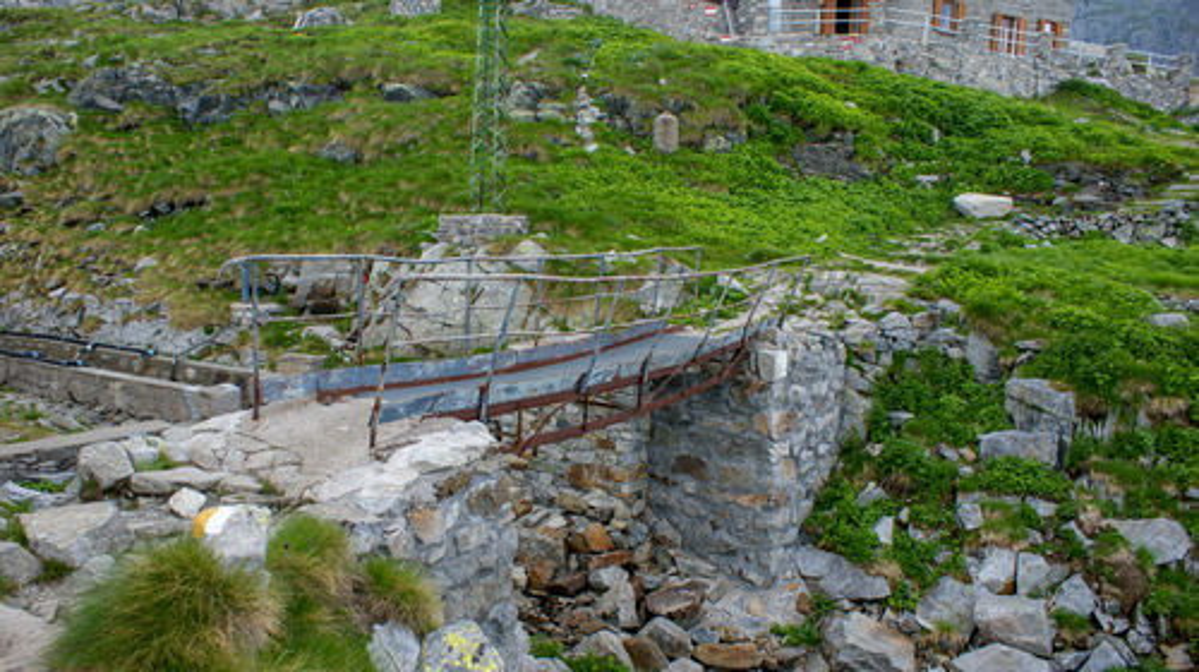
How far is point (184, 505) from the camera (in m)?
4.891
